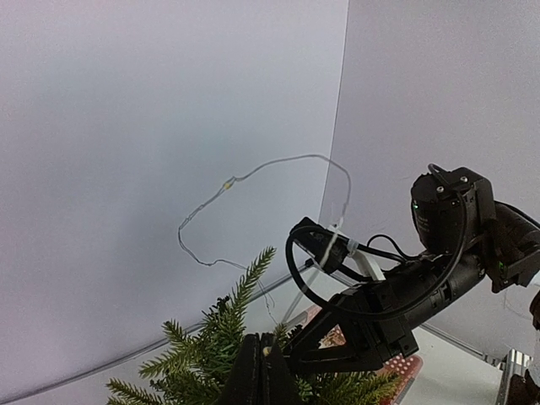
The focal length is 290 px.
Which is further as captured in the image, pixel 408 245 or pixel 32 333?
pixel 408 245

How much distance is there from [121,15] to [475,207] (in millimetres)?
496

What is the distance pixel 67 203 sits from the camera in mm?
376

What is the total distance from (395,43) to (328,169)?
0.42 metres

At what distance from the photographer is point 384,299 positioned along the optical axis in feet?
0.63

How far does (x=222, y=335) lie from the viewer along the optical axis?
19.8 centimetres

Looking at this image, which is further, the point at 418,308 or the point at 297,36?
the point at 297,36

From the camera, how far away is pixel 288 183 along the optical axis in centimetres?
75.0

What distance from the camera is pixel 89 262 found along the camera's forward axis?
42.9 centimetres

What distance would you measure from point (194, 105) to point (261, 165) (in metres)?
0.23

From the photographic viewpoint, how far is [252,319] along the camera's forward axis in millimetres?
699

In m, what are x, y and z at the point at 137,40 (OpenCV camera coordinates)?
(-0.191, -0.242, 0.368)

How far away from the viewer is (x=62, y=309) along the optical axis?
405 millimetres

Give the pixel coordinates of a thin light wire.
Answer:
(278, 160)

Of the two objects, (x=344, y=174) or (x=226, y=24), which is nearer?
(x=226, y=24)

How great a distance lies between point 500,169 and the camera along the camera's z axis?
511 millimetres

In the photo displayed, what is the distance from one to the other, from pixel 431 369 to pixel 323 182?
62.2 centimetres

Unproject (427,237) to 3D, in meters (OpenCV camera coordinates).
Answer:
(0.139, 0.034, 0.214)
